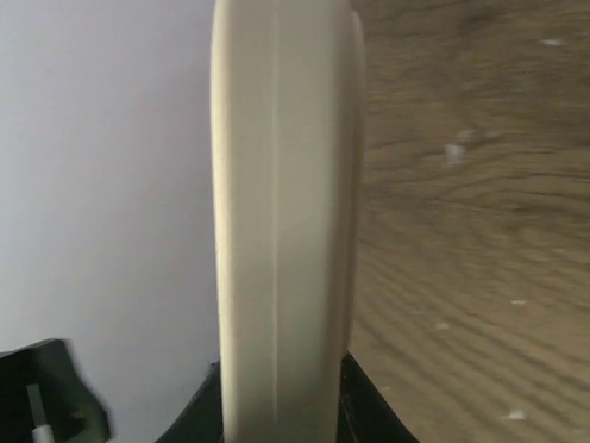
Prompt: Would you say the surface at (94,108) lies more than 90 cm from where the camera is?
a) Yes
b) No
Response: b)

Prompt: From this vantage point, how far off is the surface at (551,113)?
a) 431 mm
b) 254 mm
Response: b)

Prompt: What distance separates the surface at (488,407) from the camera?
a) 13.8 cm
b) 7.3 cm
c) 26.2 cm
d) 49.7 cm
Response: c)

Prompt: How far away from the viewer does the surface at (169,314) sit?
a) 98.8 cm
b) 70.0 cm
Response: b)

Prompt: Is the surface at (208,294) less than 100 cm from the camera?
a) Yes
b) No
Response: a)

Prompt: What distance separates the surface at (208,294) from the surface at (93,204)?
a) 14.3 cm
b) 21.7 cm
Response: b)

